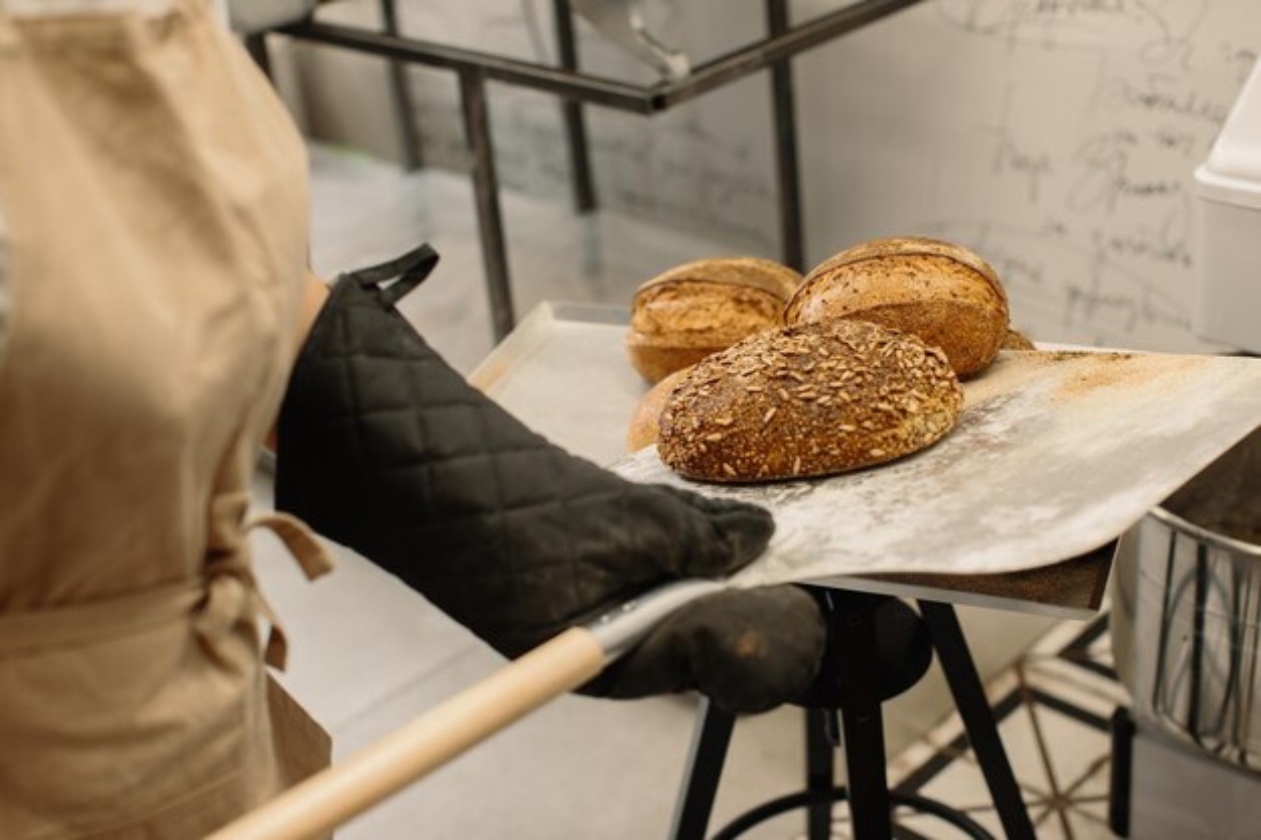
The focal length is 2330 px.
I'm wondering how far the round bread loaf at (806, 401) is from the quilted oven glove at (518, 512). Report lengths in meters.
Straight line: 0.27 m.

